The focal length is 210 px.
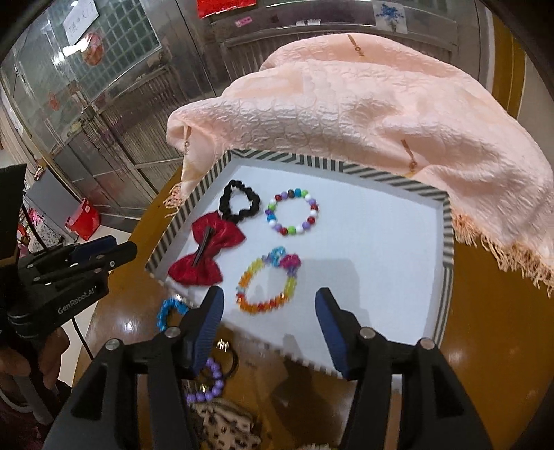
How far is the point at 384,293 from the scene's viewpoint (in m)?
0.188

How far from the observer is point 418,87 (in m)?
0.209

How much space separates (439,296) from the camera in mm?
152

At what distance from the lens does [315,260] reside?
0.226 meters

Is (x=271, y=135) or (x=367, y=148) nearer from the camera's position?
(x=367, y=148)

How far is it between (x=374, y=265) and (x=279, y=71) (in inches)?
14.34

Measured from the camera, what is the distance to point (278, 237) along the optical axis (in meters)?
0.252

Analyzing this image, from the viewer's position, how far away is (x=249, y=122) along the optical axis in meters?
0.276

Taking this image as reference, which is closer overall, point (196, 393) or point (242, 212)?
point (196, 393)

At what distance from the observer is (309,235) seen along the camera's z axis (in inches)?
9.57

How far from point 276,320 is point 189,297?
0.351 ft

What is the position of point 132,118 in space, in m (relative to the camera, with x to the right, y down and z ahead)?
(-0.621, -0.540, 0.713)

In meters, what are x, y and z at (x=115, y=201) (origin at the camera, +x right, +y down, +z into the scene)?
(-1.410, -0.324, 1.568)

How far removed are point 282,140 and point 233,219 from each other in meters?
0.139

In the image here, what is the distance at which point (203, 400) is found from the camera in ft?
0.505

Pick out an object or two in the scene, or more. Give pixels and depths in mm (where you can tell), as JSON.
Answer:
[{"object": "striped tray", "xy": [447, 242], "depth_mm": 167}, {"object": "black scrunchie", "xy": [239, 203], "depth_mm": 297}, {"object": "multicolour bead bracelet", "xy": [293, 215]}, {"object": "purple bead bracelet", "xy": [208, 381]}, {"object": "rainbow bracelet", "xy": [267, 280]}, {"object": "red bow clip", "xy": [208, 253], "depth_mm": 251}]

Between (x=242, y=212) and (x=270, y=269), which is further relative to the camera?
(x=242, y=212)

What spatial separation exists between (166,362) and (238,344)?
0.157 m
